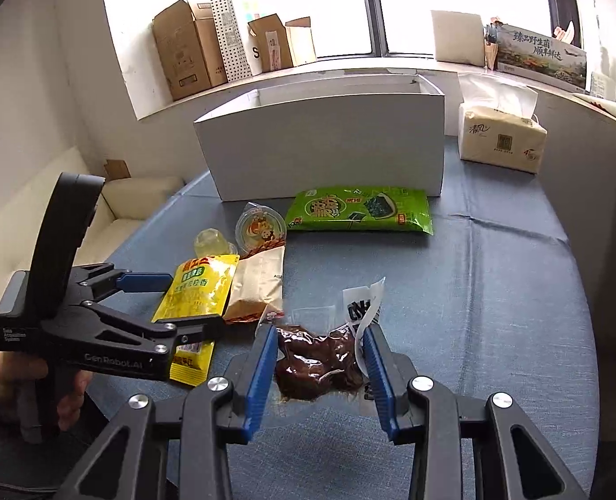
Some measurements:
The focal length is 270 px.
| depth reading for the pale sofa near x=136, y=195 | 92.0 centimetres. |
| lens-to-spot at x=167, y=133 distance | 76.0 centimetres. |
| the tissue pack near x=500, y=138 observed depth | 29.4 centimetres. |
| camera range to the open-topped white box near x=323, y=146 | 28.0 centimetres. |
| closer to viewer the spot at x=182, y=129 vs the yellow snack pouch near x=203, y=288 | The yellow snack pouch near x=203, y=288. |
